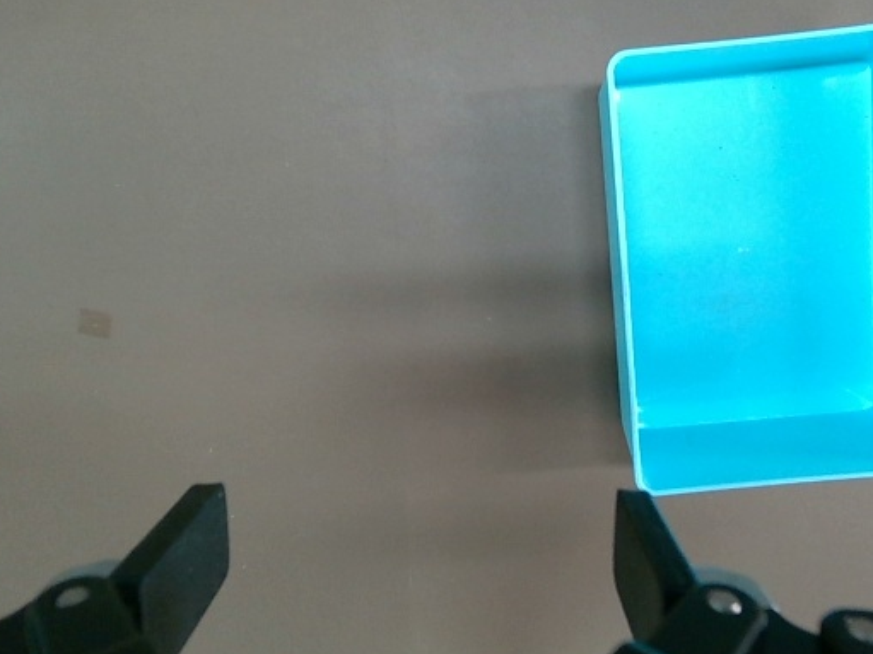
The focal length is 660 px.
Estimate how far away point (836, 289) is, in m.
0.556
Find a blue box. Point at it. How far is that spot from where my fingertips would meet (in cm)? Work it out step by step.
Where the fingertips would meet: pixel (427, 506), depth ≈ 16.4 cm
Blue box: pixel (783, 255), depth ≈ 55.4 cm
Ahead = object depth − fingertip depth = 55.4 − 16.4 = 39.0 cm
Right of the fingertips ≈ 27.4 cm
Down from the fingertips ≈ -6.8 cm
Straight-line distance = √(ahead² + right² + down²) = √(39.0² + 27.4² + (-6.8)²) = 48.1 cm
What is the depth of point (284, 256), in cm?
57.0
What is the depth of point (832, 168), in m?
0.545
